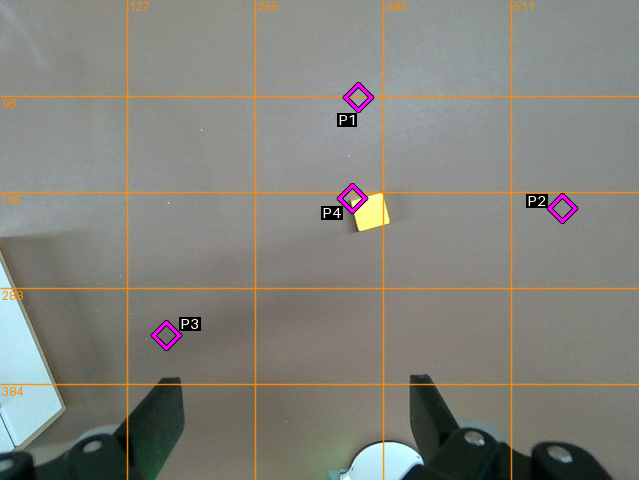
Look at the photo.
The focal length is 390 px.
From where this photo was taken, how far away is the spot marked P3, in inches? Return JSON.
{"estimate_in": 27.9}
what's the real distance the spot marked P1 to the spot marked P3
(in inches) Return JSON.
{"estimate_in": 21.2}
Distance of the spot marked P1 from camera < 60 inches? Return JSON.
{"estimate": true}
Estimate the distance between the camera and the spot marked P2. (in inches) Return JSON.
{"estimate_in": 24.7}
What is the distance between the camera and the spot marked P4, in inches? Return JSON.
{"estimate_in": 25.3}
